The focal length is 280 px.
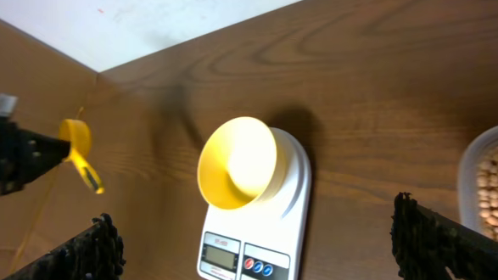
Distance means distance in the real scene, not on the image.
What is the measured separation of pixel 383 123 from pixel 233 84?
0.918ft

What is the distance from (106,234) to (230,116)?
0.41m

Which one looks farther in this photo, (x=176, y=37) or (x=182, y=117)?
(x=176, y=37)

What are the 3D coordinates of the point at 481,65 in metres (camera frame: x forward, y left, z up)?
(0.297, -0.252, 0.081)

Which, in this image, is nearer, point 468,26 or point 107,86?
point 468,26

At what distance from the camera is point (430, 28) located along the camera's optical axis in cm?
34.3

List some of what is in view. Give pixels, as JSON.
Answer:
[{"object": "clear plastic tub", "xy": [470, 166]}]

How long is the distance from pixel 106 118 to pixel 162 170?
14.41 inches

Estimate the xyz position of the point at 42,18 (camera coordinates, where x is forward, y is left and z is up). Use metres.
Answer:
(0.718, 0.553, 0.326)

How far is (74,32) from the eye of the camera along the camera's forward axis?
754 mm

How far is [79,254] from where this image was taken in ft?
0.25

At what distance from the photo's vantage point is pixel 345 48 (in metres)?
0.41

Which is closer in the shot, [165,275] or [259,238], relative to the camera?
[259,238]

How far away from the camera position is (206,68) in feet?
1.94

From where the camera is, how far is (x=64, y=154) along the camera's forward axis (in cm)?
40.8

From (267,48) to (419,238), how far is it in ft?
1.52

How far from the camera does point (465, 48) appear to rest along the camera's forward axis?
312 millimetres

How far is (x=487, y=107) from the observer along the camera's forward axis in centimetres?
28.1
